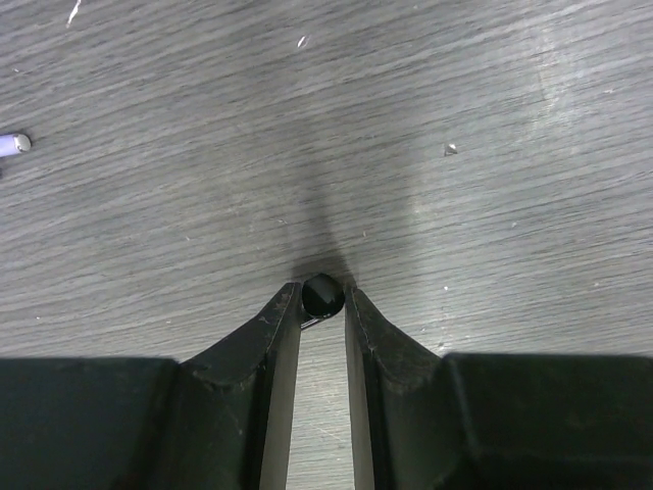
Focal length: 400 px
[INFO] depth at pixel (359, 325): 10 cm
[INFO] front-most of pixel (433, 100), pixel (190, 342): Pixel (433, 100)
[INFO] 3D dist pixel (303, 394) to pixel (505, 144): 13 cm
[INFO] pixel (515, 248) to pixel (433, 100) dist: 6 cm
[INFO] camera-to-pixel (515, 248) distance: 14 cm
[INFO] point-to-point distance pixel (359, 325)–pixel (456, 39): 8 cm
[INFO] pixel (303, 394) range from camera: 18 cm
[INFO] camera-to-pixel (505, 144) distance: 12 cm
